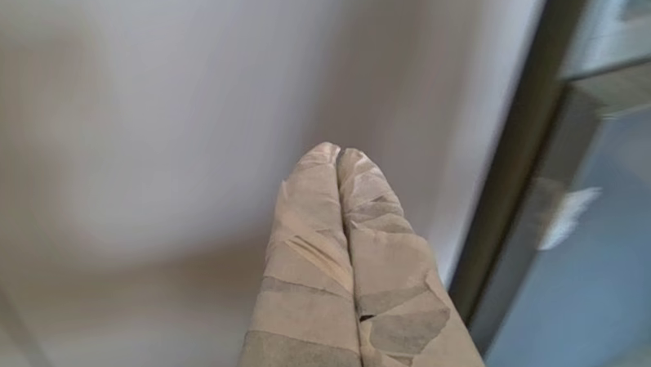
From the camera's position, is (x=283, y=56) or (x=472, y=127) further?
(x=472, y=127)

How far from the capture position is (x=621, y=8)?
51.1cm

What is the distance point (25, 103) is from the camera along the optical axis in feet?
1.157

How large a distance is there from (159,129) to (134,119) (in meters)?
0.022

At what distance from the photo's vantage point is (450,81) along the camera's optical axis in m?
0.509

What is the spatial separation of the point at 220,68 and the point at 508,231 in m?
0.451

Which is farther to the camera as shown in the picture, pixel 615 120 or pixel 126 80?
pixel 615 120

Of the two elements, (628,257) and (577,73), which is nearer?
(577,73)

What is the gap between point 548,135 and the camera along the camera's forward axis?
57.9 cm

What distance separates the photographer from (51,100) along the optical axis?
14.12 inches

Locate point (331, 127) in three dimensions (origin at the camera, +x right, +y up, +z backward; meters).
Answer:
(0.004, 0.050, -0.485)

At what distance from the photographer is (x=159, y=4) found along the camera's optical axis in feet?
1.141

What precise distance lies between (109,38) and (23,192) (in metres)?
0.146

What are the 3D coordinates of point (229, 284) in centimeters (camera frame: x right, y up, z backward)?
(-10.8, -11.2, -58.4)

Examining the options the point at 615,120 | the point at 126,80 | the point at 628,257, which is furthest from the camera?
the point at 628,257

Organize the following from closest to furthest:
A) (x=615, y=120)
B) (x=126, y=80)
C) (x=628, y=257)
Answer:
(x=126, y=80) < (x=615, y=120) < (x=628, y=257)

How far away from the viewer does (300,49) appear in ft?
1.368

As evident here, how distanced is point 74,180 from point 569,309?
0.737 m

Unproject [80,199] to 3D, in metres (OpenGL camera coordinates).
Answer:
(-0.202, -0.013, -0.424)

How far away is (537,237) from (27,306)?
558 millimetres

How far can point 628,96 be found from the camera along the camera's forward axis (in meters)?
0.531

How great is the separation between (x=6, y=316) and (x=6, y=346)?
0.049 m

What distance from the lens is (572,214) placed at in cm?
61.0
